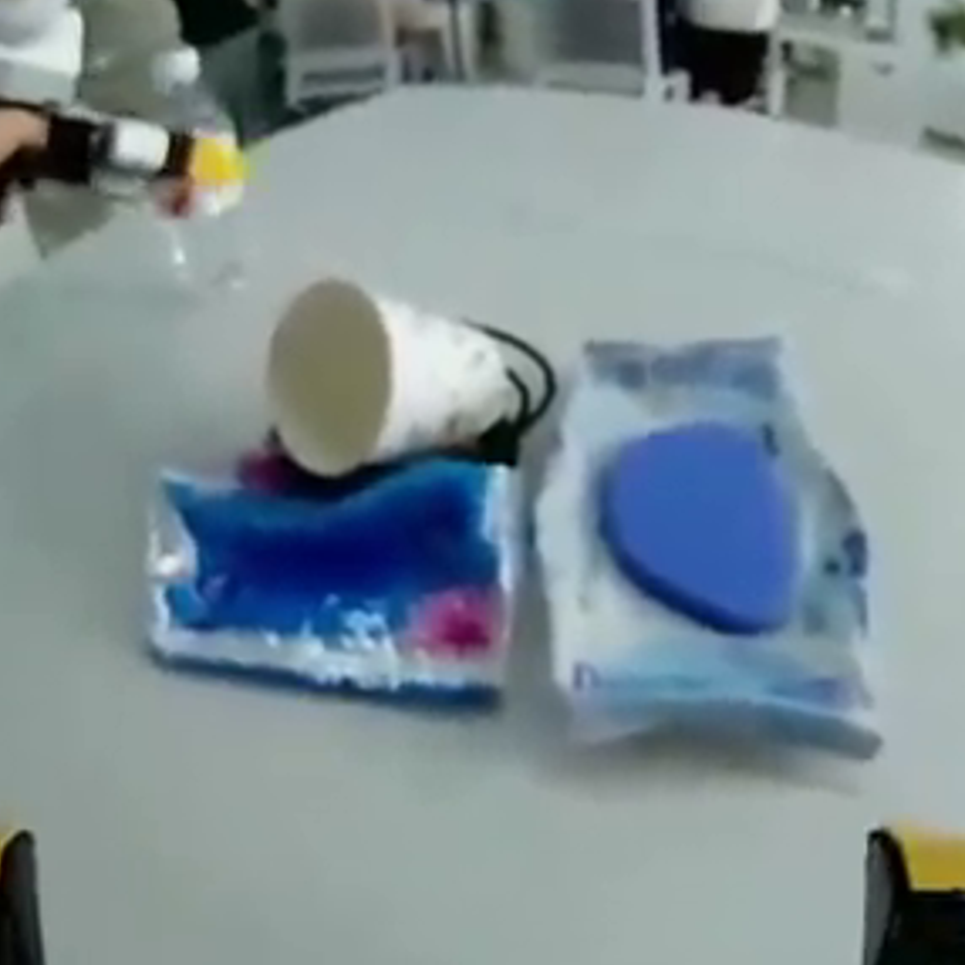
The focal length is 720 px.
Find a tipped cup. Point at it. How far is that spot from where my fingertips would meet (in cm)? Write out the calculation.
Where the fingertips would meet: pixel (504, 824), depth ≈ 12.8 cm
Tipped cup: pixel (376, 369), depth ≈ 24.1 cm
Forward = object depth − fingertip depth = 24.1 − 12.8 = 11.3 cm
Right of the fingertips ≈ -3.5 cm
Down from the fingertips ≈ -11.1 cm
Straight-line distance = √(forward² + right² + down²) = √(11.3² + (-3.5)² + (-11.1)²) = 16.2 cm
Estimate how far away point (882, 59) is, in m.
1.97
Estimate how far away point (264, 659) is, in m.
0.23
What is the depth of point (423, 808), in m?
0.20
